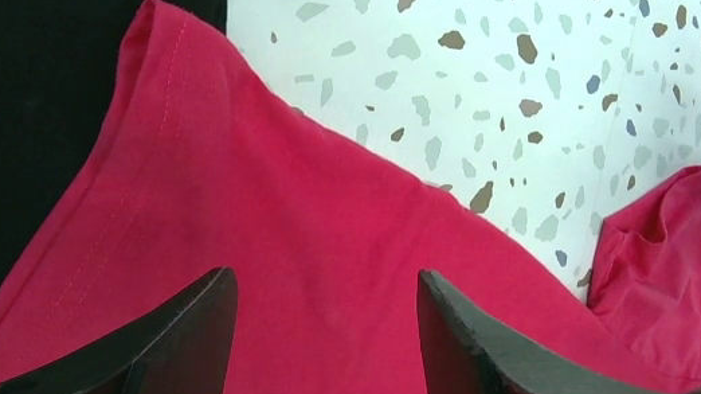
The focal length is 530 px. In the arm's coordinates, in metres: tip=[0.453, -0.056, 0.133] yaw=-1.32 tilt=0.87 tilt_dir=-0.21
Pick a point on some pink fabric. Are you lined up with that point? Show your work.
Pink fabric: at (206, 175)
Where the gripper would land if lowered straight down: (228, 228)
Error right in the image ≈ -0.012 m
Error up in the image ≈ 0.025 m
Image right, in the arm's axes = (cos(yaw), sin(yaw)) = (cos(-1.32), sin(-1.32)) = (0.248, -0.969)
Image up, in the arm's axes = (-sin(yaw), cos(yaw)) = (0.969, 0.248)
Move = error right × image right + error up × image up = -0.012 × (0.248, -0.969) + 0.025 × (0.969, 0.248) = (0.021, 0.018) m
Target = tip + move = (0.453, -0.056) + (0.021, 0.018) = (0.474, -0.038) m
Length of the move = √(0.021² + 0.018²) = 0.028 m
Lined up (within 0.02 m)? 0.028 ≥ 0.02, so no
